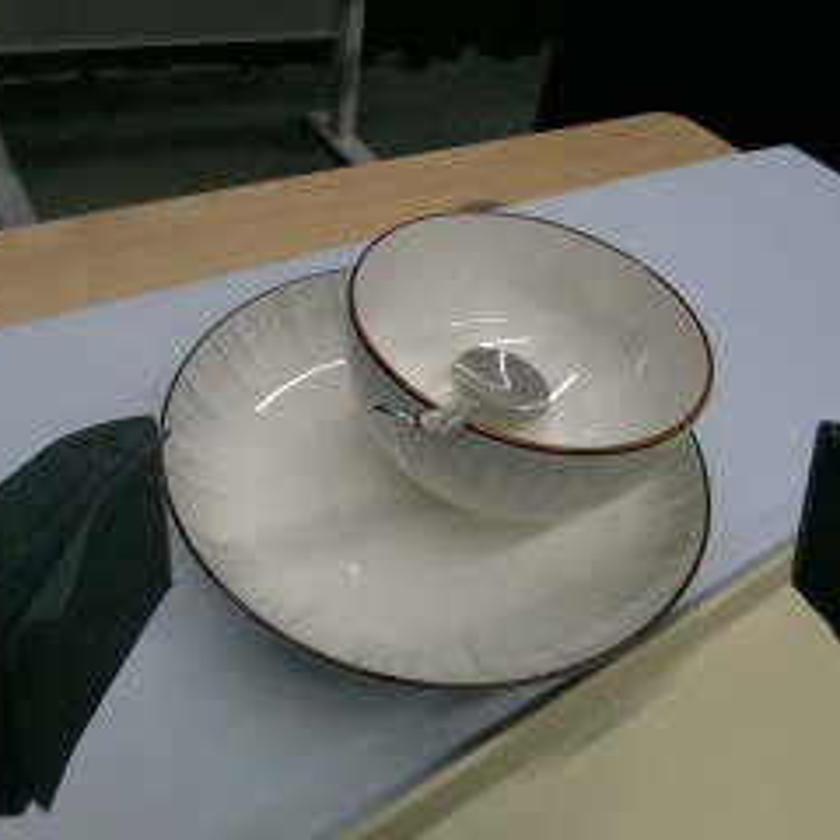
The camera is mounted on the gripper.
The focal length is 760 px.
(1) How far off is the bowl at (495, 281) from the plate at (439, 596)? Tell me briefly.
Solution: Somewhere around 0.114m.
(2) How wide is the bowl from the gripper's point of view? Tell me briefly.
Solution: Probably around 0.111m.
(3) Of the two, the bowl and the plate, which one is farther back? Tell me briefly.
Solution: the bowl
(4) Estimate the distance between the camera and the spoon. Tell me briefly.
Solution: Approximately 0.267m.
